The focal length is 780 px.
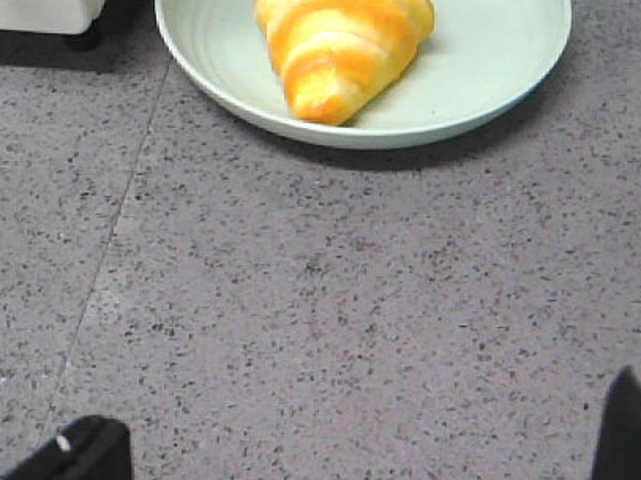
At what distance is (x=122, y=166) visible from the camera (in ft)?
1.12

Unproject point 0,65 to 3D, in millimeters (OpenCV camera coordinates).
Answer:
(-153, -84, 383)

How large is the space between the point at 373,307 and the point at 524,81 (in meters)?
0.13

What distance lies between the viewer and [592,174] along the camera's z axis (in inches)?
13.37

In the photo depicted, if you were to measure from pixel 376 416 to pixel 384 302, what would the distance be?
0.05 meters

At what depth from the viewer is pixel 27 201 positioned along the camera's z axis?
33.0 centimetres

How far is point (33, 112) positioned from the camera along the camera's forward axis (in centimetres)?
36.3

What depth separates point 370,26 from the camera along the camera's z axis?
341 mm

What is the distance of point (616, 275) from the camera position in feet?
1.00

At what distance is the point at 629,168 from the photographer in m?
0.34

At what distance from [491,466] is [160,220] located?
0.536 feet

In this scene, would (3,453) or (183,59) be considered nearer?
(3,453)

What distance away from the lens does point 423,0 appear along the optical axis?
0.36 meters

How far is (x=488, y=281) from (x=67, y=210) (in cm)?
17.5

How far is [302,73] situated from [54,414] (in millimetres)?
169

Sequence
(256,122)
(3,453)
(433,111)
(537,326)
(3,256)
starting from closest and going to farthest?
1. (3,453)
2. (537,326)
3. (3,256)
4. (256,122)
5. (433,111)

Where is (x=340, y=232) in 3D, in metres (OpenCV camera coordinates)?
(0.008, -0.003, 0.320)

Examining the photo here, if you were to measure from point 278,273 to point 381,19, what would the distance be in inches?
4.88

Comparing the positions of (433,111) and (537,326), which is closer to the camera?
(537,326)

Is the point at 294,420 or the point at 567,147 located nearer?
the point at 294,420

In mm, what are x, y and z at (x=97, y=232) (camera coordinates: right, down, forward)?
(-91, -3, 320)

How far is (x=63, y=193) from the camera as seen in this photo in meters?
0.33

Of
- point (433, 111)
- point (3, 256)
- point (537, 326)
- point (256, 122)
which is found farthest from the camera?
point (433, 111)
